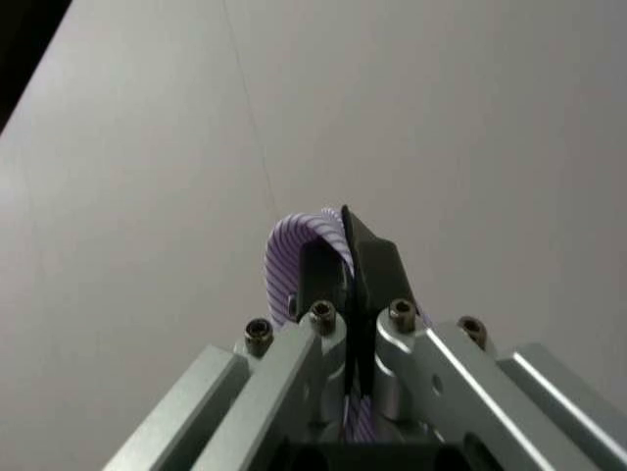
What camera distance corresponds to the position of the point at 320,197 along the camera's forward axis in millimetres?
603

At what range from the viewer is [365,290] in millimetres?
106

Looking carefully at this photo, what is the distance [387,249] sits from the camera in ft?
0.401

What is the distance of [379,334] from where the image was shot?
9.4cm

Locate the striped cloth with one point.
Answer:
(300, 240)

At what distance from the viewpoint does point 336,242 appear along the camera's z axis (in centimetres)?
12.9

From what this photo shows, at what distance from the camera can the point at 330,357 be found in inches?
3.63

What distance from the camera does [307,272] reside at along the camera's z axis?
4.73 inches
